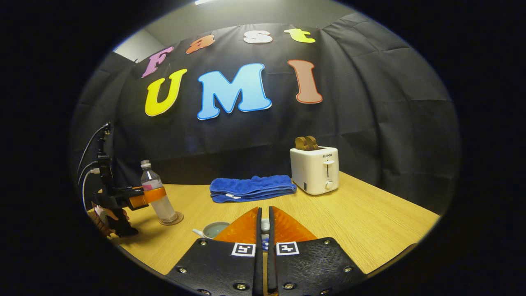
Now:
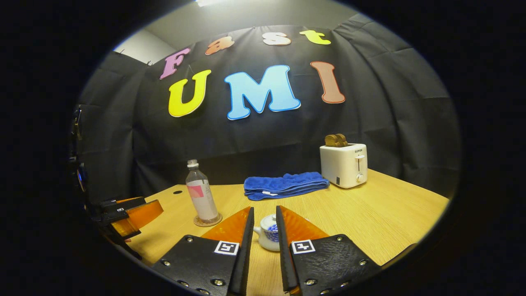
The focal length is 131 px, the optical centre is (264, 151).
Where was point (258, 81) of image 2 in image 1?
[230, 80]
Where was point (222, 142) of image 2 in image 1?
[191, 143]
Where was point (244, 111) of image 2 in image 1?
[214, 110]
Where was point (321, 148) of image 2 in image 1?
[291, 150]
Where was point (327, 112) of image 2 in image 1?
[302, 112]
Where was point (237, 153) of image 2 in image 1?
[205, 154]
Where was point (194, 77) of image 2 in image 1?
[170, 76]
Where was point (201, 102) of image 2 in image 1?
[174, 102]
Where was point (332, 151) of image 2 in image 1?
[300, 155]
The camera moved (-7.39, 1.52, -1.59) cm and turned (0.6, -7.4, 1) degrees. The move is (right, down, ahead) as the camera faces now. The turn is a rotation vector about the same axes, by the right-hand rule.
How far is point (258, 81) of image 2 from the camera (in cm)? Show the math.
In image 1: (230, 80)
Lens distortion: too large to triangulate
Depth by eye: about 62.9 cm
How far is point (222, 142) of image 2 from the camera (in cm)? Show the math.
In image 1: (191, 143)
Lens distortion: too large to triangulate
Depth by eye: about 66.8 cm
